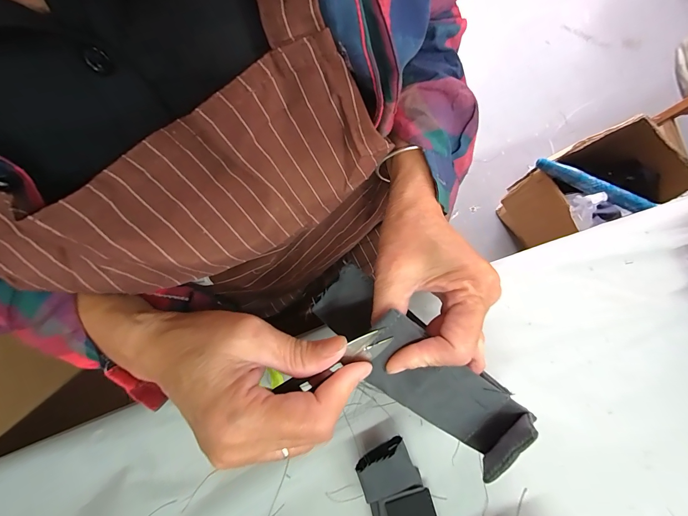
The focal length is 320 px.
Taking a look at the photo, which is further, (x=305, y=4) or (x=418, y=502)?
(x=418, y=502)

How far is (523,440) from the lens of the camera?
192mm

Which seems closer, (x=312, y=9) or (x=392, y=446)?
(x=312, y=9)

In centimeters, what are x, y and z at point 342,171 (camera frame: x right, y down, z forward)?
(-0.1, -5.5, 20.3)

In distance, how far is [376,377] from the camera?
191 millimetres

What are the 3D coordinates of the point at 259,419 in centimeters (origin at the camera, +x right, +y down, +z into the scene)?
(-3.8, 7.3, 14.6)

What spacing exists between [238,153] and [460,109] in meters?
0.182

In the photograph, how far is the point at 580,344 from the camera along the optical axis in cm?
30.1

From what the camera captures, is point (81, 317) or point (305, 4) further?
point (81, 317)

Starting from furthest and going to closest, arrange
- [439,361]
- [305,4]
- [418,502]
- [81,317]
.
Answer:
[418,502] → [81,317] → [439,361] → [305,4]

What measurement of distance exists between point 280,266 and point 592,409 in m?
0.309

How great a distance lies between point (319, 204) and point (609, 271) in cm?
30.1

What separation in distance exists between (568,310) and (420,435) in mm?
187

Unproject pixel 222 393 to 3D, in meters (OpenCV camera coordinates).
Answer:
(-0.057, 0.063, 0.150)

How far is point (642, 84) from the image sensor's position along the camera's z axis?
1330 mm

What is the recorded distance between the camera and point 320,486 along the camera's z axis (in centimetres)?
26.5

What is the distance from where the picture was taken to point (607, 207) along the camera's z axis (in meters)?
0.952

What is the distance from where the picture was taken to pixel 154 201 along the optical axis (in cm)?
15.8

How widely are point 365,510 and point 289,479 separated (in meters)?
0.067

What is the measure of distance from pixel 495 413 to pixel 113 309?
0.858ft

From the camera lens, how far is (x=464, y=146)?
257 mm

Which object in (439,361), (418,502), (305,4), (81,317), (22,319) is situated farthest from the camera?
(418,502)

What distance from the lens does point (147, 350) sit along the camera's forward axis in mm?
182
